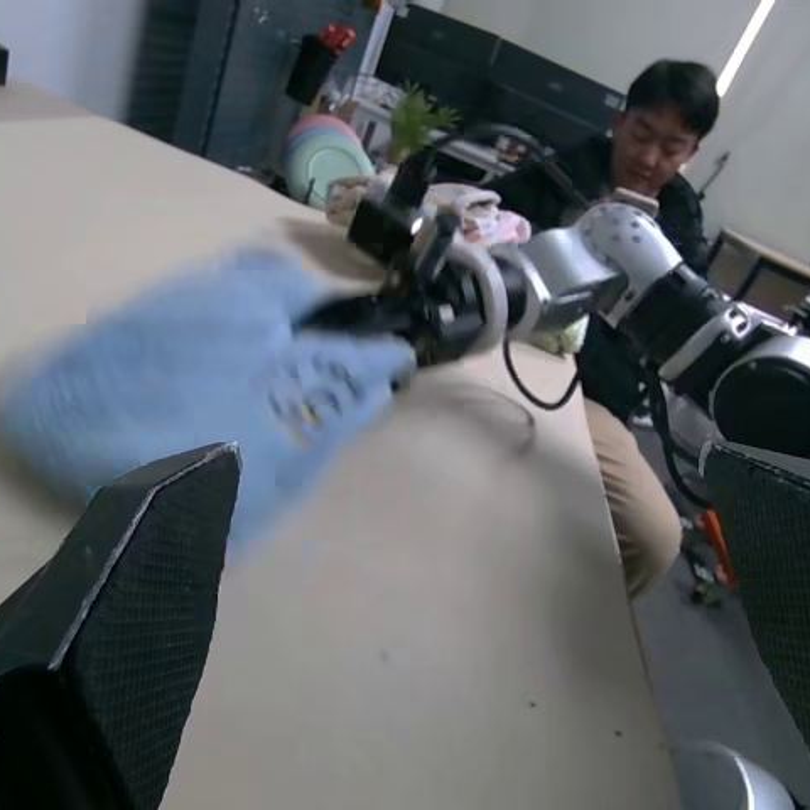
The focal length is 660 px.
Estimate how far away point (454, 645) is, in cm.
26.5
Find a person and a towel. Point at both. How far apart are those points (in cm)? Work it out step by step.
Person: at (655, 142), depth ≈ 123.9 cm
Towel: at (193, 380), depth ≈ 27.8 cm
Difference across the image ≈ 74.2 cm
Depth difference = 123.9 - 27.8 = 96.1 cm
Straight-line distance = √(difference across the image² + depth difference²) = √(74.2² + 96.1²) = 121.4 cm
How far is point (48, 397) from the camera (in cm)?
25.4
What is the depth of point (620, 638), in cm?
31.2
